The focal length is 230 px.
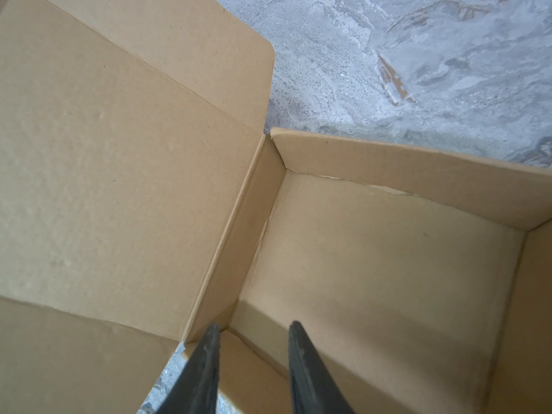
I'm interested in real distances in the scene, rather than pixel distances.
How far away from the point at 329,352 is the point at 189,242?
0.12 meters

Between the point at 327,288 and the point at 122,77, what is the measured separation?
17.5 cm

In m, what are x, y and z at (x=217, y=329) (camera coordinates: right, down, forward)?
(-0.023, 0.044, 0.087)

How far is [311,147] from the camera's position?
0.16 meters

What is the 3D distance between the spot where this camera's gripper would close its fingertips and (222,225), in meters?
0.07

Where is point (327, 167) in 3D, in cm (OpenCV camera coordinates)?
(3.8, -2.8, 17.9)

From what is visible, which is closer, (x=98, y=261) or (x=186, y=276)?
(x=98, y=261)

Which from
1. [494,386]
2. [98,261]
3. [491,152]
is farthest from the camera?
[491,152]

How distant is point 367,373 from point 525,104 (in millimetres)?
187

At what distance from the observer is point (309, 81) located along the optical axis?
0.23 metres

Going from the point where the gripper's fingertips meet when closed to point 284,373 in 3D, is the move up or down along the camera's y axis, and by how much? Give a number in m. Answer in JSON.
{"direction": "down", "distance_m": 0.061}

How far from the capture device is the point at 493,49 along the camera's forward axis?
0.582 ft

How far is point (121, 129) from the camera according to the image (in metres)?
0.11

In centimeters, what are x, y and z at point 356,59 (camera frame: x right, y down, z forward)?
(7.1, -12.5, 21.5)

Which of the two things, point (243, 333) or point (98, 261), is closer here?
point (98, 261)

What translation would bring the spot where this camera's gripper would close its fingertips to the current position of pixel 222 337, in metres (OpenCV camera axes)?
(-0.031, 0.045, 0.082)

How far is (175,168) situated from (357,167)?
0.386 feet

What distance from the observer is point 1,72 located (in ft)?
0.27

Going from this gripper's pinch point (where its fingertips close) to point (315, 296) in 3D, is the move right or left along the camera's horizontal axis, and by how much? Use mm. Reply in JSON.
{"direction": "right", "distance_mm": 39}

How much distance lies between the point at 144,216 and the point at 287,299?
0.12 metres

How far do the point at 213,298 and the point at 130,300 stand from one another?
54 mm

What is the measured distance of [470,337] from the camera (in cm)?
14.0

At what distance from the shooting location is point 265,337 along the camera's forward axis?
0.18 meters

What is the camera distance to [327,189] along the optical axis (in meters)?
0.19

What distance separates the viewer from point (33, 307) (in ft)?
0.31

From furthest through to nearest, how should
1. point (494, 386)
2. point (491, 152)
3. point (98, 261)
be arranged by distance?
point (491, 152) → point (494, 386) → point (98, 261)
